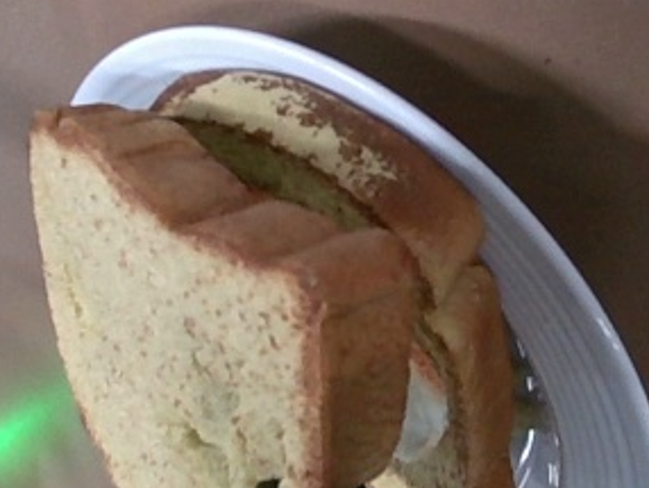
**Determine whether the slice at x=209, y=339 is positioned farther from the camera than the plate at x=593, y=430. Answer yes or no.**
no

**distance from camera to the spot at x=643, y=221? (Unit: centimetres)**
~20.1 cm

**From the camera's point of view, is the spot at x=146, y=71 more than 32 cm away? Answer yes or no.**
no

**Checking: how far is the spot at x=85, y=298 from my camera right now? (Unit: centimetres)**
~21.7 cm

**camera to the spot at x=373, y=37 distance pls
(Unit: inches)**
~8.8 in

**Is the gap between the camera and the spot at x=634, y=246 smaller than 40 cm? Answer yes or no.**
yes

